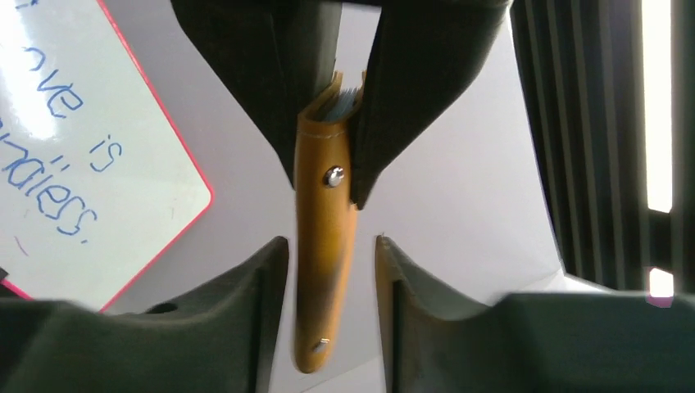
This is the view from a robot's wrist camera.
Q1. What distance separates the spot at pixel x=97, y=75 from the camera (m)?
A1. around 0.466m

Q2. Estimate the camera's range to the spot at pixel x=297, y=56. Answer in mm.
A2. around 82mm

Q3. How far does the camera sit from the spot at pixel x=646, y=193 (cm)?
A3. around 203.5cm

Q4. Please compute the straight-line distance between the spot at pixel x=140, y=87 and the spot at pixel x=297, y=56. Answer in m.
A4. around 0.539m

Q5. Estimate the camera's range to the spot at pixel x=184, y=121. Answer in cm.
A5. around 62.5cm

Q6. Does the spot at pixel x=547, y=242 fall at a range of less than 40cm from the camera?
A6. no

